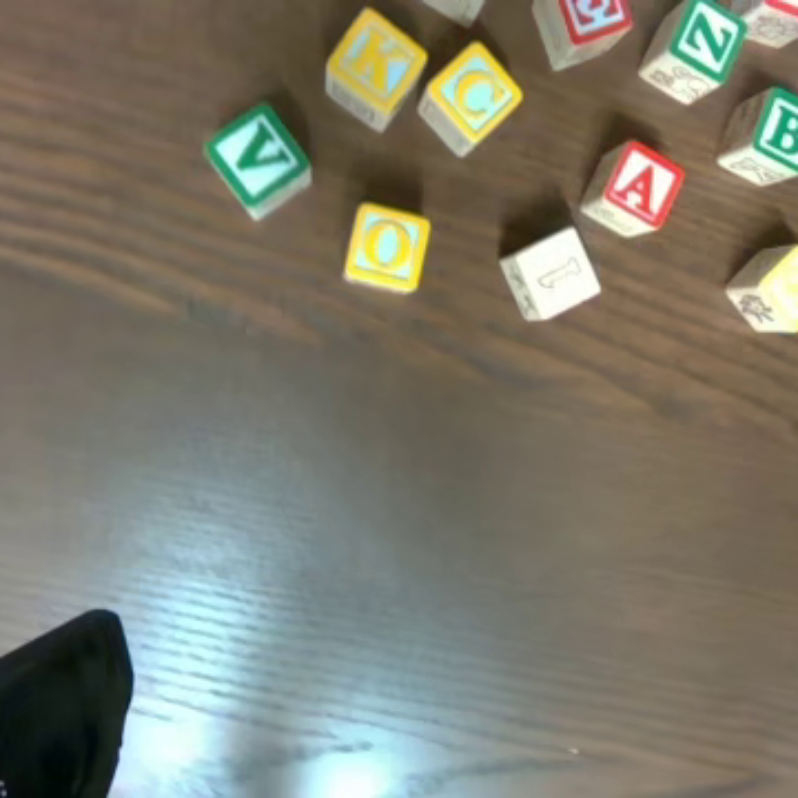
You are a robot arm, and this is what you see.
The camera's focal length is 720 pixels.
- How far left or right of the fingertips is the yellow-faced cube at (781, 289)?
- right by 14.5 cm
- Must the jaws be moved left so they line up with the green-marked cube at (260, 162)? Yes or no?
- yes
- After a 30 cm push forward along its pointing axis, is the end effector still shy of the green-marked cube at (260, 162)? Yes or no?
- no
- The green-marked cube at (260, 162) - up or down from the gripper's centerline in the wrist image?
- up
